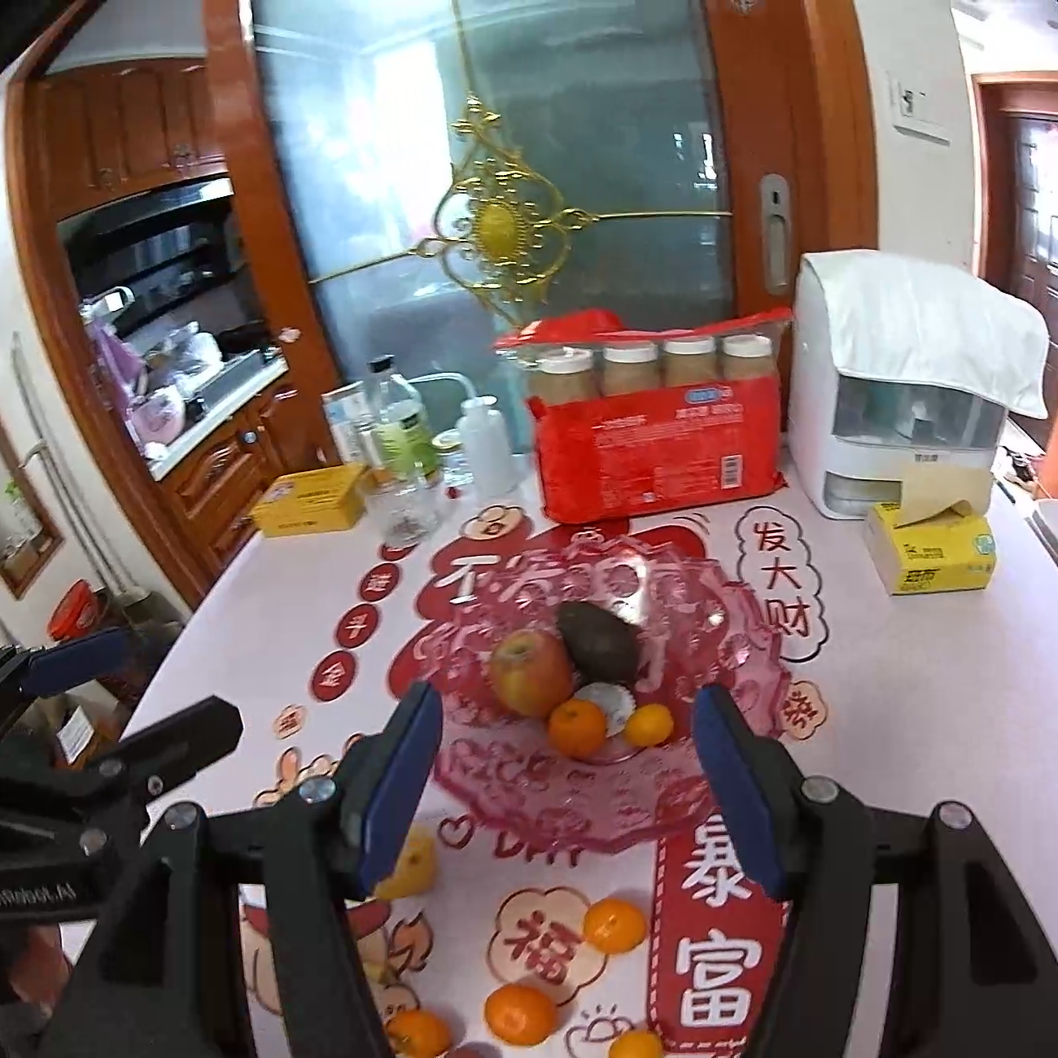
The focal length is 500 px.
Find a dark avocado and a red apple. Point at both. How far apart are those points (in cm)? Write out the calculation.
Dark avocado: at (603, 648), depth ≈ 38.4 cm
Red apple: at (531, 674), depth ≈ 35.8 cm
Offset across the image ≈ 5.7 cm
Depth offset = 38.4 - 35.8 = 2.6 cm
Total distance = √(offset across the image² + depth offset²) = √(5.7² + 2.6²) = 6.3 cm
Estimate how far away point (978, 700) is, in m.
0.32
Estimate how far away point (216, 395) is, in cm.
129.9
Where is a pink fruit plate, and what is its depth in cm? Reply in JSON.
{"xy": [702, 626], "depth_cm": 40.3}
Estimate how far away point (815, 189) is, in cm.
41.4
